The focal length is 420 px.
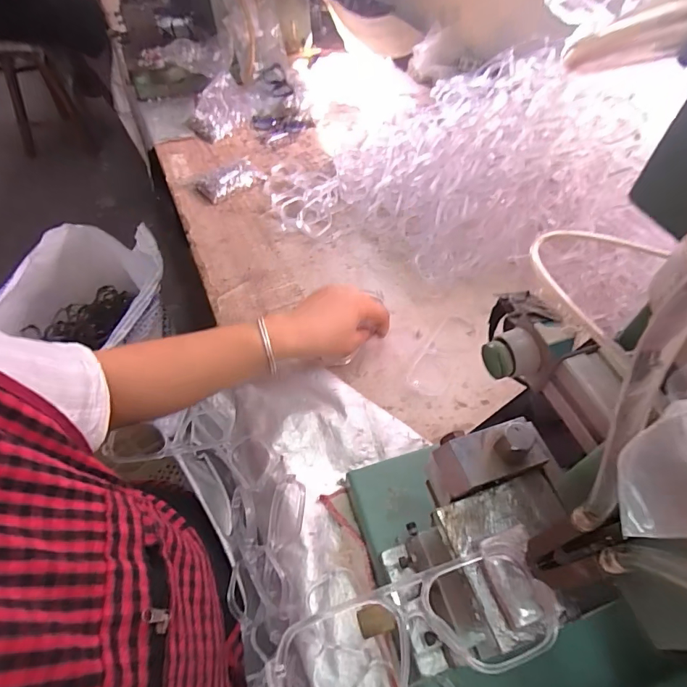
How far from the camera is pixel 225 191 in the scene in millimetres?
749

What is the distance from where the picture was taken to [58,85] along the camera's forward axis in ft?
6.750

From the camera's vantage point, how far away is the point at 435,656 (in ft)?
1.001

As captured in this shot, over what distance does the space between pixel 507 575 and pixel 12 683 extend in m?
0.230

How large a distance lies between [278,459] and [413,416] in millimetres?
164

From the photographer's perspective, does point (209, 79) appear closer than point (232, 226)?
No

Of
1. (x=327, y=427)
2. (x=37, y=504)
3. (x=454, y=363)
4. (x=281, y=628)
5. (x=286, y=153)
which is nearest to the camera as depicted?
(x=37, y=504)

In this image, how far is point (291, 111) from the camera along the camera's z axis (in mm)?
874

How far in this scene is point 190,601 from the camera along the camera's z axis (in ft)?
1.032

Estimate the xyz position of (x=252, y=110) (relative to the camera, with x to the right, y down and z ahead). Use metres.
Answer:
(-0.200, -0.512, 0.917)

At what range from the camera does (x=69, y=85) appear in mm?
2023

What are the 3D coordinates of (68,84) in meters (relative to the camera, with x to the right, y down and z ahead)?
(-1.330, -1.253, 2.016)

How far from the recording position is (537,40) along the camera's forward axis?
2.479 feet

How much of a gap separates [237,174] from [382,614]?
700 millimetres

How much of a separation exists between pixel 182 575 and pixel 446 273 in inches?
18.37

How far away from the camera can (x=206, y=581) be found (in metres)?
0.343

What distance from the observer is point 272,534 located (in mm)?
408

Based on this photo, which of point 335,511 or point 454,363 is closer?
point 335,511

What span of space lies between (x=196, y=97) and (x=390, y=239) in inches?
24.06

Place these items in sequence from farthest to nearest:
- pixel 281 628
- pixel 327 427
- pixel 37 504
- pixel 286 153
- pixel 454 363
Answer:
pixel 286 153 → pixel 454 363 → pixel 327 427 → pixel 281 628 → pixel 37 504

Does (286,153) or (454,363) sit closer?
(454,363)

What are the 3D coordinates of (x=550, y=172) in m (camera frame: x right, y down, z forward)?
(0.264, -0.218, 0.533)

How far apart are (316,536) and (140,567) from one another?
18.2cm
